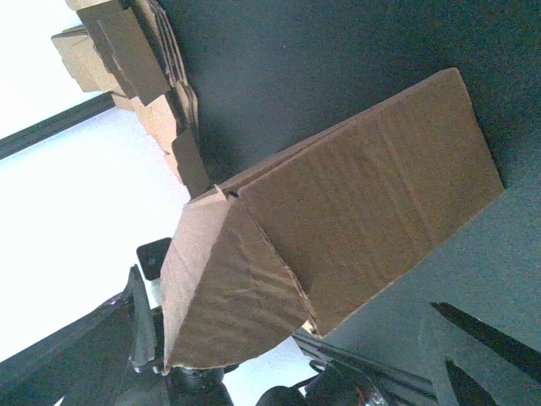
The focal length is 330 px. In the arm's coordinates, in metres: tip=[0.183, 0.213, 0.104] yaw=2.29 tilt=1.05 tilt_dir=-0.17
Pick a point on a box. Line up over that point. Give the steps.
Box: at (372, 194)
Going straight down, the gripper lands at: (276, 319)
Error right in the picture ≈ -0.010 m (measured parallel to the ground, though from here the point appears right of the landing spot)
Error up in the picture ≈ 0.013 m
Picture right, in the arm's axes = (cos(yaw), sin(yaw)) = (cos(2.29), sin(2.29)) = (-0.659, 0.752)
Picture up, in the arm's axes = (-sin(yaw), cos(yaw)) = (-0.752, -0.659)
Move = error right × picture right + error up × picture up = -0.010 × (-0.659, 0.752) + 0.013 × (-0.752, -0.659) = (-0.003, -0.016) m
Goal = tip + move = (0.183, 0.213) + (-0.003, -0.016) = (0.180, 0.197) m
Length of the move = √((-0.003)² + (-0.016)²) = 0.016 m
Already lined up (within 0.02 m)? 0.016 < 0.02, so yes
